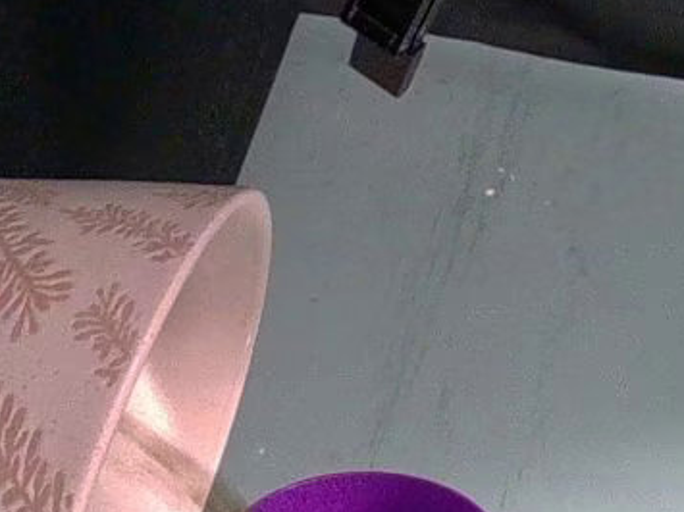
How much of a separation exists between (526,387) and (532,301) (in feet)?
0.292

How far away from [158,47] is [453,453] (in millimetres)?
543

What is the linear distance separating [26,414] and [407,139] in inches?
29.02

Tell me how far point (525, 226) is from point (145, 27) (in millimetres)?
583

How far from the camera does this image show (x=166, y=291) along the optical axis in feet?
0.403

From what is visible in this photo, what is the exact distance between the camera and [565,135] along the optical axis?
0.832 metres

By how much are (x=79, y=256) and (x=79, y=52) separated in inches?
5.16

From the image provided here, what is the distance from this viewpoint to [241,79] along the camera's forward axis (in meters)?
0.422

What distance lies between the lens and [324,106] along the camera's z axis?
0.834 meters

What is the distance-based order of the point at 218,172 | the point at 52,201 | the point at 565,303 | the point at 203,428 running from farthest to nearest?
the point at 565,303 > the point at 218,172 > the point at 203,428 > the point at 52,201

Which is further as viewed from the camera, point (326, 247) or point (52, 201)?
point (326, 247)

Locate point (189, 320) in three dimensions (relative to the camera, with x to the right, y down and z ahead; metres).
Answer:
(-0.044, 0.019, 0.218)

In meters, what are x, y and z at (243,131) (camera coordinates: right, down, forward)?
(-0.059, -0.073, 0.456)

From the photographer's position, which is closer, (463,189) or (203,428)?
(203,428)

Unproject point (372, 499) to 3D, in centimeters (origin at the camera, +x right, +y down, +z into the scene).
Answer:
(0.6, 5.1, 15.5)

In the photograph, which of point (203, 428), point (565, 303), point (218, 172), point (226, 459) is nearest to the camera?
point (203, 428)

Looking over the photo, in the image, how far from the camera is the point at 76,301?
12.3 centimetres

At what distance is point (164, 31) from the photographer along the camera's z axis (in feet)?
0.994

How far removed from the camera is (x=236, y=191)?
0.154 meters

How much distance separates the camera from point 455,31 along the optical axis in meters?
0.761

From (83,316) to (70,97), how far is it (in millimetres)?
141

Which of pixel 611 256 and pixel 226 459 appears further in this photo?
pixel 611 256

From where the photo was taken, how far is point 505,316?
0.773 meters
